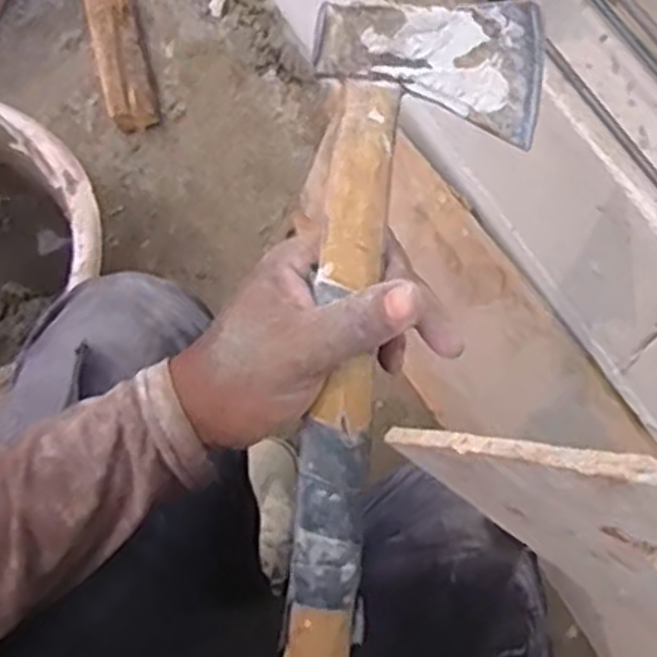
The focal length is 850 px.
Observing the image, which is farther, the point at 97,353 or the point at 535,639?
the point at 535,639

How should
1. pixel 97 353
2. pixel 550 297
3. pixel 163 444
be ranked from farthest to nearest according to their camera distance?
pixel 550 297 → pixel 97 353 → pixel 163 444

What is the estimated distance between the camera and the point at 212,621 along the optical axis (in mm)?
531

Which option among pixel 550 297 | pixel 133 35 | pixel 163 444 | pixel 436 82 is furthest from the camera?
pixel 133 35

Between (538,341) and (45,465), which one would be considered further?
(538,341)

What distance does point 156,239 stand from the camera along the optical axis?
38.53 inches

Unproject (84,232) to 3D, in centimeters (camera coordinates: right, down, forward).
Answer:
(-22.5, -9.0, 79.4)

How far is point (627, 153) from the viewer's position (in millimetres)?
504

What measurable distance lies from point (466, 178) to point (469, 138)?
0.035 metres

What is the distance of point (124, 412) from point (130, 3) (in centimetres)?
80.7

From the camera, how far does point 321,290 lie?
0.381 metres

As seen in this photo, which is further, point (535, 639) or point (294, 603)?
point (535, 639)

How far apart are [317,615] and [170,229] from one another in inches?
25.20

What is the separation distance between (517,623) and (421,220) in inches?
14.28

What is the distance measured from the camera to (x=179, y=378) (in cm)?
39.0

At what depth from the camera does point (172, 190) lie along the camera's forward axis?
3.285 ft

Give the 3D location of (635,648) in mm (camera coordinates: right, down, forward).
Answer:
(280, 291, 781)

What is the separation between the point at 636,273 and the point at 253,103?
0.614 m

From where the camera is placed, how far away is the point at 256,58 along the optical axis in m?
1.042

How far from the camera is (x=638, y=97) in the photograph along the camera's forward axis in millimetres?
514

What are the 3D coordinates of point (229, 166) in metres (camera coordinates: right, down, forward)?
(-0.118, -0.194, 1.012)

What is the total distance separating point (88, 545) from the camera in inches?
16.28

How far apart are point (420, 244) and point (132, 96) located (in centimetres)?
42.4
